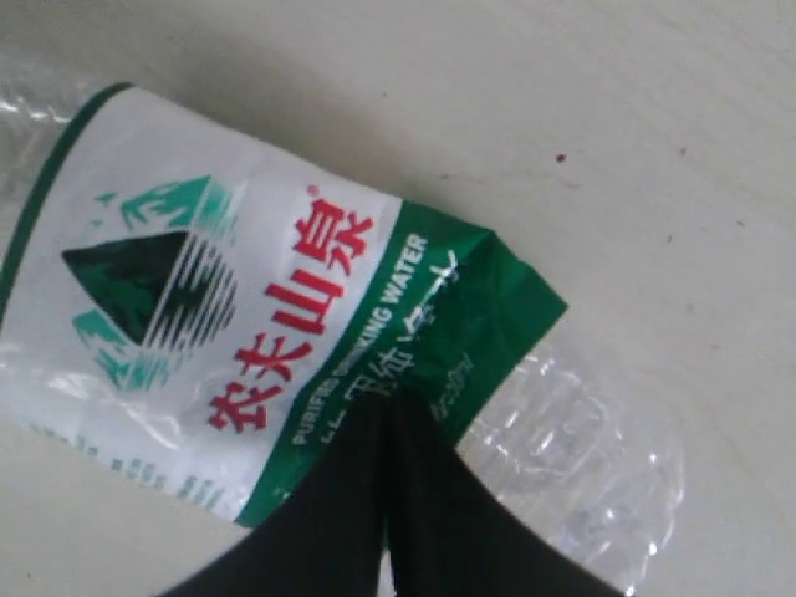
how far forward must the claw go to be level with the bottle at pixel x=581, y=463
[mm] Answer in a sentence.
Moving straight along its axis, the tool tip reaches the level of the bottle at pixel x=581, y=463 after 16 mm.
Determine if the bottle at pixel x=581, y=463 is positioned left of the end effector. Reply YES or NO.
NO
